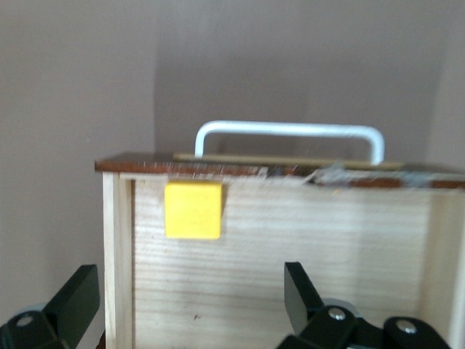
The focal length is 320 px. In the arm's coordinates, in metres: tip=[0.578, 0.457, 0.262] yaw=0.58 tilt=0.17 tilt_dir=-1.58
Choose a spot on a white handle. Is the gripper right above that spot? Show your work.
White handle: pixel (370, 134)
Where the gripper would land: (210, 190)
Error right in the picture ≈ 0.140 m
Error up in the picture ≈ 0.044 m
Picture right, in the arm's axes = (cos(yaw), sin(yaw)) = (cos(0.58), sin(0.58)) = (0.836, 0.548)
Picture up, in the arm's axes = (-sin(yaw), cos(yaw)) = (-0.548, 0.836)
Move = error right * picture right + error up * picture up = 0.140 * (0.836, 0.548) + 0.044 * (-0.548, 0.836) = (0.093, 0.114) m
Goal = tip + move = (0.578, 0.457) + (0.093, 0.114) = (0.671, 0.571) m
Distance to move = sqrt(0.093^2 + 0.114^2) = 0.147 m
Lined up (within 0.02 m)? 0.147 >= 0.02, so no
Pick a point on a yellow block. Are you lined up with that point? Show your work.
Yellow block: pixel (192, 202)
Where the gripper would land: (210, 190)
Error right in the picture ≈ -0.016 m
Error up in the picture ≈ -0.011 m
Picture right, in the arm's axes = (cos(yaw), sin(yaw)) = (cos(0.58), sin(0.58)) = (0.836, 0.548)
Picture up, in the arm's axes = (-sin(yaw), cos(yaw)) = (-0.548, 0.836)
Move = error right * picture right + error up * picture up = -0.016 * (0.836, 0.548) + (-0.011) * (-0.548, 0.836) = (-0.007, -0.018) m
Goal = tip + move = (0.578, 0.457) + (-0.007, -0.018) = (0.571, 0.439) m
Distance to move = sqrt((-0.007)^2 + (-0.018)^2) = 0.019 m
Lined up (within 0.02 m)? 0.019 < 0.02, so yes
